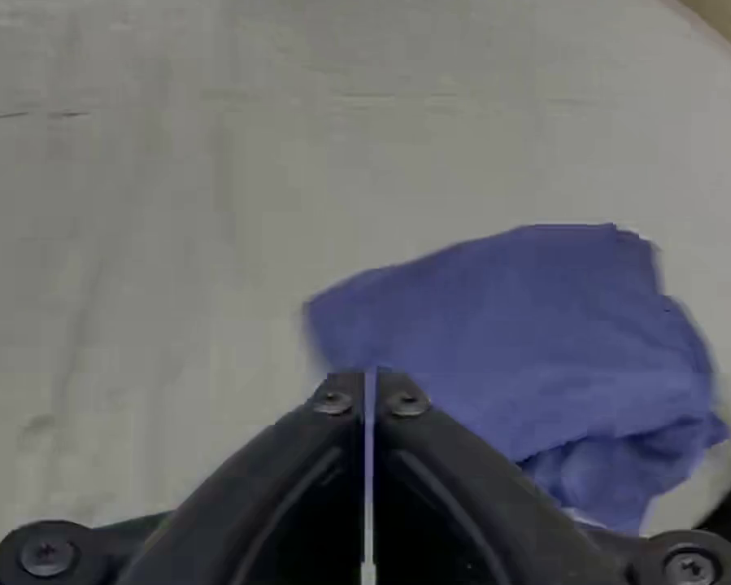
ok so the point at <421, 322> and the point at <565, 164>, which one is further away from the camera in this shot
point at <565, 164>
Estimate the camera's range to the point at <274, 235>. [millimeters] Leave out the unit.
319
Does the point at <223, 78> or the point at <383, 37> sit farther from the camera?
point at <383, 37>
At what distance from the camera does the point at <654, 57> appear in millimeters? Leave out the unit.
628
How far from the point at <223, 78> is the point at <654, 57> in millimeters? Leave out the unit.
718
